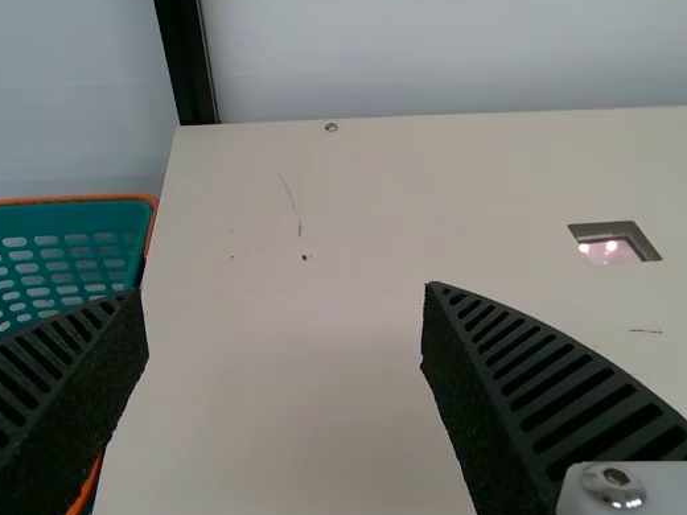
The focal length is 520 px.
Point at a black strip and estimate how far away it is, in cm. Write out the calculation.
Location: (193, 91)
Edges: (165, 57), (205, 48)
Size in pixels = sqrt((205 - 165)**2 + (57 - 48)**2) = 41 px
Physical size ~ 4.2 cm
Distance = focal length * physical size / size in pixels = 520 * 4.2 / 41 = 53.3 cm
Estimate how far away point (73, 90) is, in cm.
58.0
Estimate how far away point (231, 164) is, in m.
0.51
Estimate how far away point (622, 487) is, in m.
0.07
